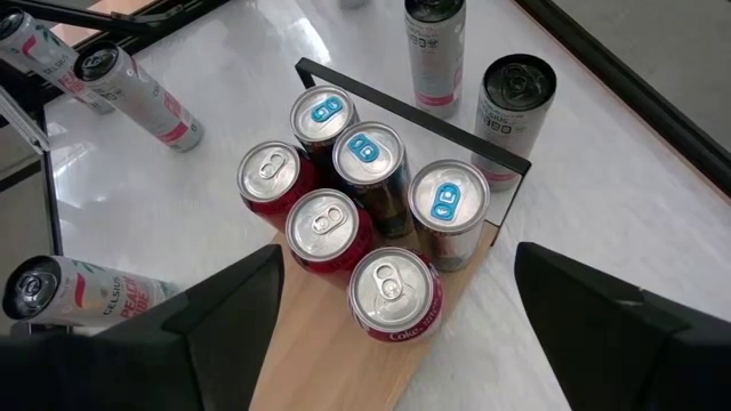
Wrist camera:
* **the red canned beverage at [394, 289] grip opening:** 60 mm.
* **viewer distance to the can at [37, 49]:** 488 mm.
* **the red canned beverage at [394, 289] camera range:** 238 mm.
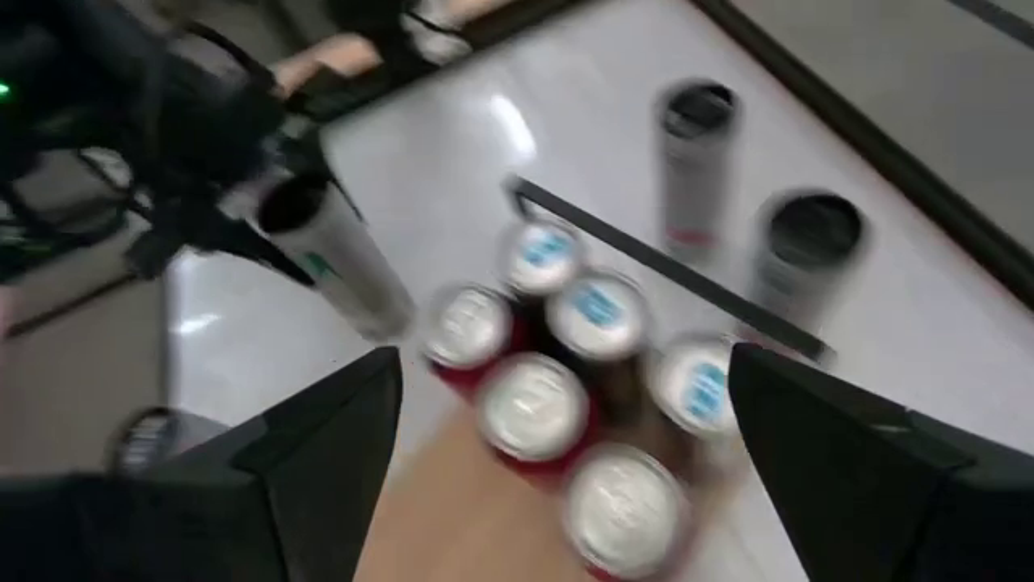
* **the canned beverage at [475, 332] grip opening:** 58 mm.
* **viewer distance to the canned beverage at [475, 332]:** 304 mm.
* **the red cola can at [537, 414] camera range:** 270 mm.
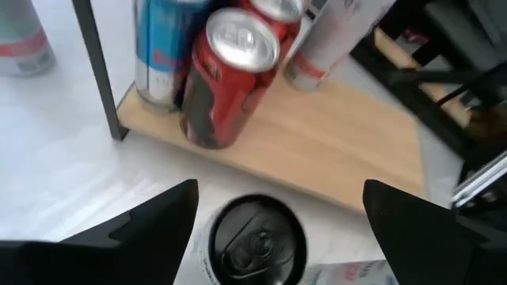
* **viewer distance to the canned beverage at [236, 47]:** 172 mm.
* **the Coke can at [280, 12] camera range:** 207 mm.
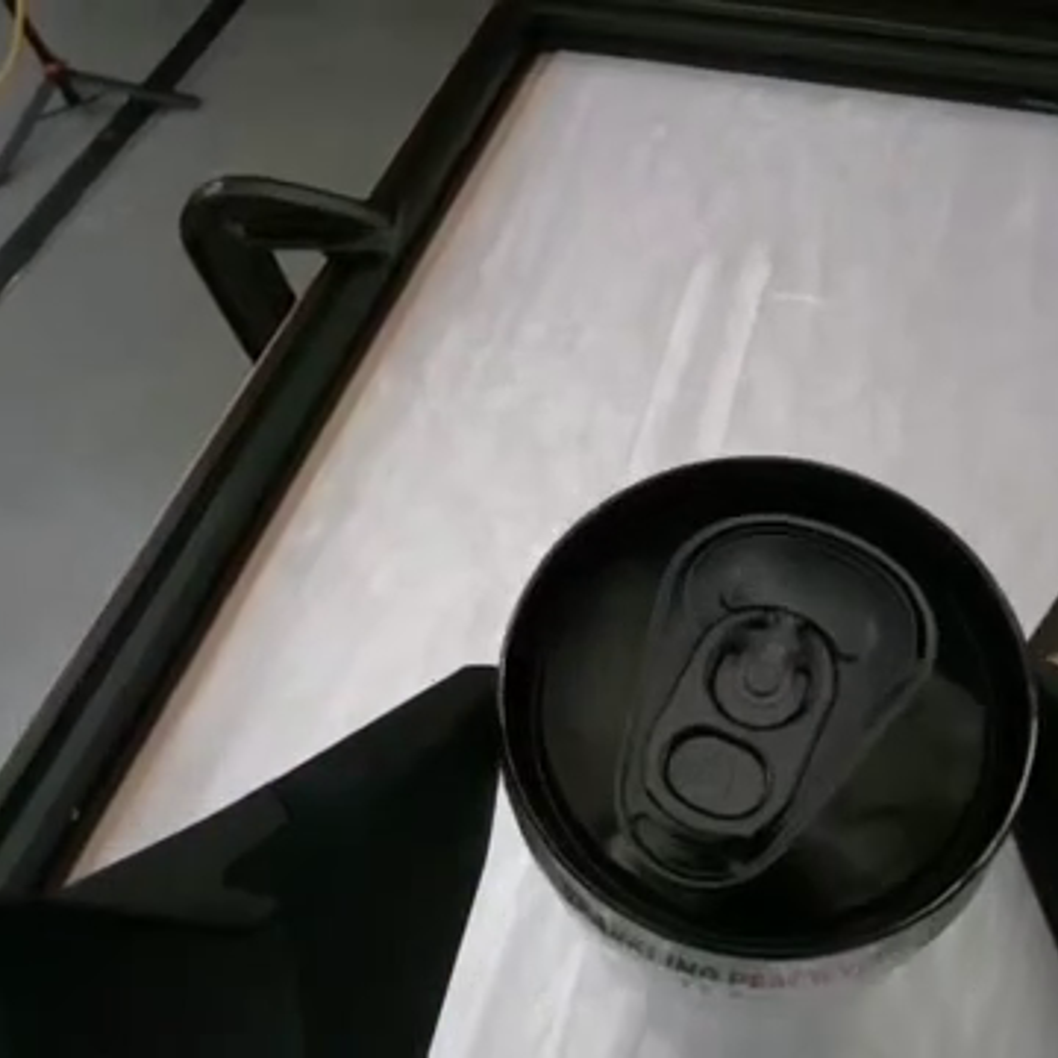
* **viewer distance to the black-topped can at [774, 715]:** 94 mm.
